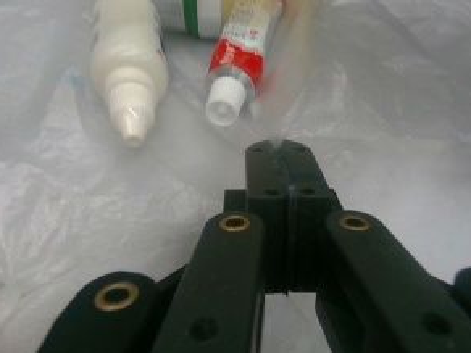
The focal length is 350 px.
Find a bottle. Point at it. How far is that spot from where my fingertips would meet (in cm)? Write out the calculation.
Where the fingertips would meet: pixel (272, 178), depth ≈ 10.8 cm
Bottle: pixel (129, 71), depth ≈ 13.6 cm
Ahead = object depth − fingertip depth = 13.6 − 10.8 = 2.8 cm
Right of the fingertips ≈ -5.4 cm
Down from the fingertips ≈ -4.3 cm
Distance = √(ahead² + right² + down²) = √(2.8² + (-5.4)² + (-4.3)²) = 7.4 cm
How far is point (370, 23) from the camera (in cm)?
20.9
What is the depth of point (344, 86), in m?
0.176
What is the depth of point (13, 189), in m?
0.122
